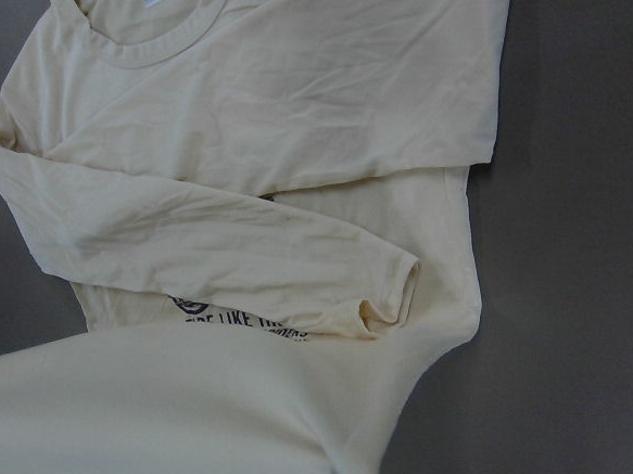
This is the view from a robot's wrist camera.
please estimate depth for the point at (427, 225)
Its depth is about 13.6 in.
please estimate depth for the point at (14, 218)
Its depth is about 21.4 in.
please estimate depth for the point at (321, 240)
Its depth is about 15.0 in.
